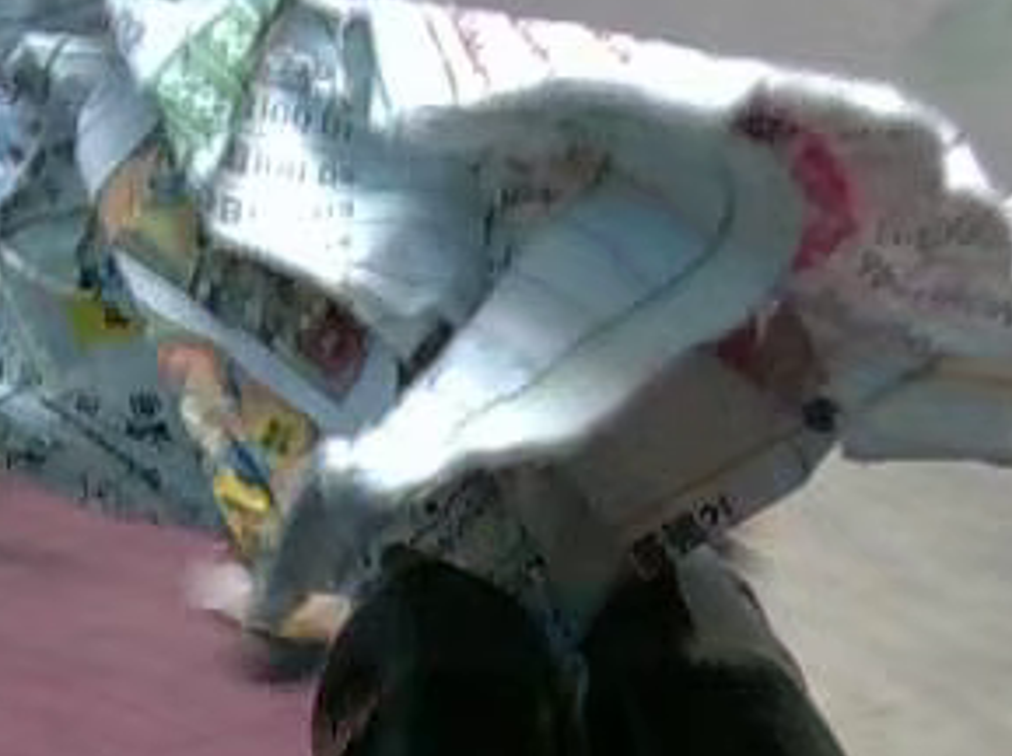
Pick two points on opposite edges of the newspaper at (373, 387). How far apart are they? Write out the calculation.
Actual size ~ 3.4 cm
Endpoints: (308, 595), (492, 11)
Size in pixels = sqrt((492 - 308)**2 + (595 - 11)**2) = 612 px
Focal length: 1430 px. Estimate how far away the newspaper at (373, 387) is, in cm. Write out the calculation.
Depth = focal length * actual size / size in pixels = 1430 * 3.4 / 612 = 7.9 cm
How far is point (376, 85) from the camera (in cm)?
7.8
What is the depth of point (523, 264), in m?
0.07
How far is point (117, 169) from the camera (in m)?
0.10
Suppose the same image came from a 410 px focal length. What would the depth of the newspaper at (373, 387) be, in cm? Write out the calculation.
Depth = focal length * actual size / size in pixels = 410 * 3.4 / 612 = 2.3 cm
